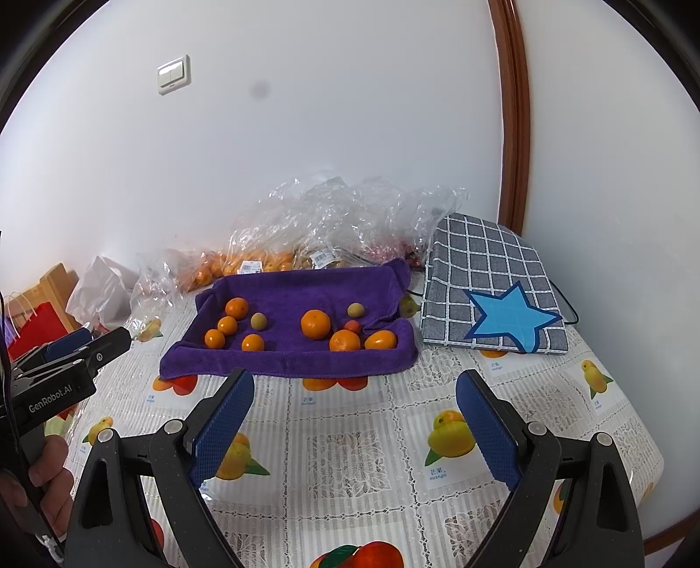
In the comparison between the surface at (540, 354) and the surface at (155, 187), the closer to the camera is the surface at (540, 354).
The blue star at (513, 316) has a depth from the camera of 0.362 m.
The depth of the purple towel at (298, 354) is 0.322 m.
